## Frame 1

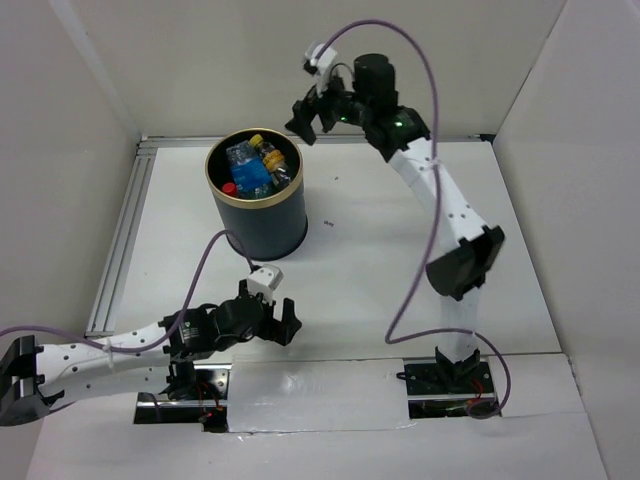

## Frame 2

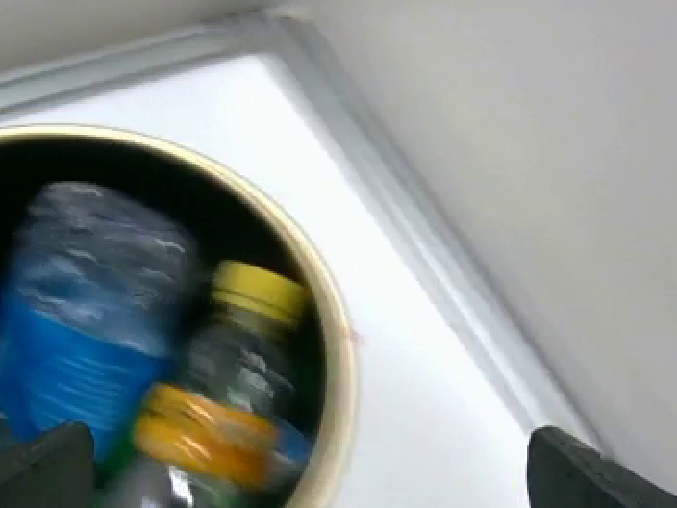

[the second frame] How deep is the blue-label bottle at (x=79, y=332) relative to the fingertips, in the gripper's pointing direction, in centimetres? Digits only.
10.7
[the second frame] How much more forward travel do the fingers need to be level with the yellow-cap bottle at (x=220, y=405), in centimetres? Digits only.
9.8
